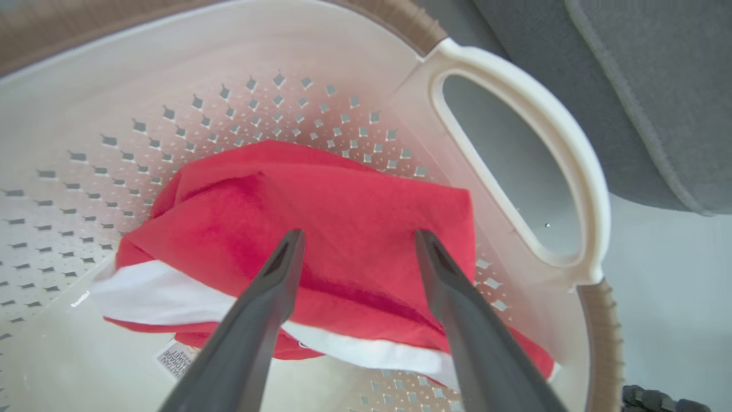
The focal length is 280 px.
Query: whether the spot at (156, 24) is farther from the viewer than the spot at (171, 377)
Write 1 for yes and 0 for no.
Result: 0
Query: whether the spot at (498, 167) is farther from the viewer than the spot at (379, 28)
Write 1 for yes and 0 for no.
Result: 1
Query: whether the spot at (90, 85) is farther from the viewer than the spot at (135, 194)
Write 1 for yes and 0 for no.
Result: 0
